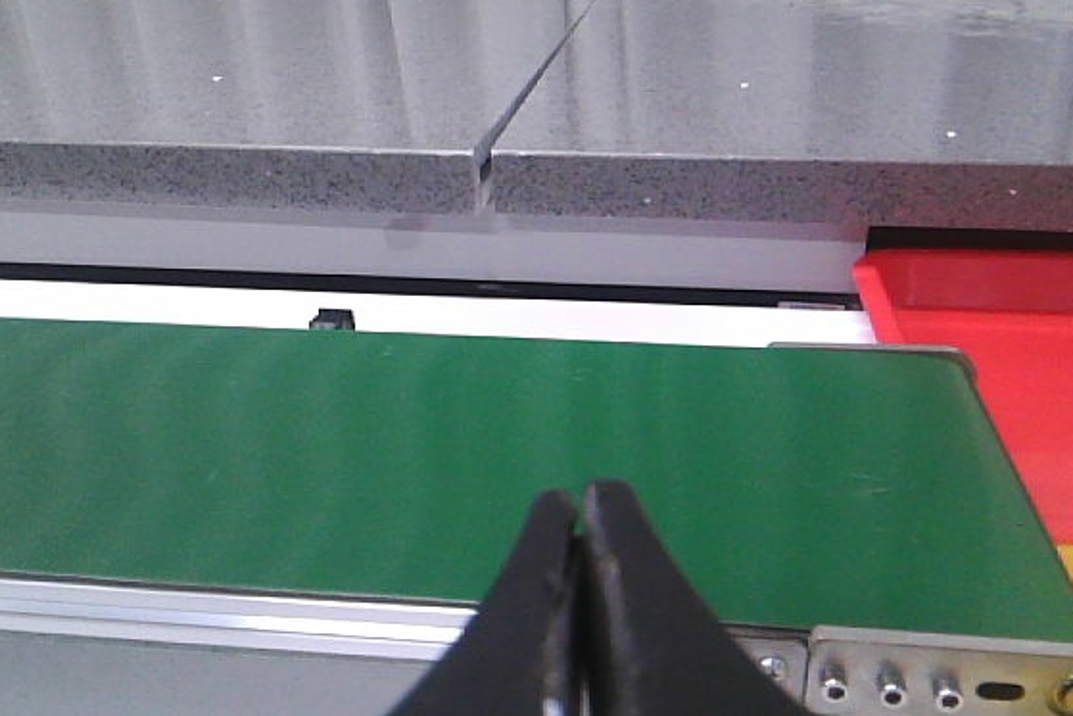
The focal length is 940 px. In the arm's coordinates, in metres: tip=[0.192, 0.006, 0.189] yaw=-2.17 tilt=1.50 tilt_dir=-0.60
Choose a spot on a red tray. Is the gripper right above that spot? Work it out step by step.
Red tray: at (1062, 381)
Spot straight below the gripper: below the image
Gap right in the image: about 0.238 m
Gap up in the image: about 0.333 m
Image right, in the arm's axes = (cos(yaw), sin(yaw)) = (cos(-2.17), sin(-2.17)) = (-0.564, -0.826)
Image up, in the arm's axes = (-sin(yaw), cos(yaw)) = (0.826, -0.564)
Move = gap right * image right + gap up * image up = 0.238 * (-0.564, -0.826) + 0.333 * (0.826, -0.564) = (0.141, -0.384) m
New position = tip + move = (0.192, 0.006) + (0.141, -0.384) = (0.333, -0.378) m
Distance to move = sqrt(0.141^2 + (-0.384)^2) = 0.409 m
Lined up (within 0.02 m)? 0.409 >= 0.02, so no
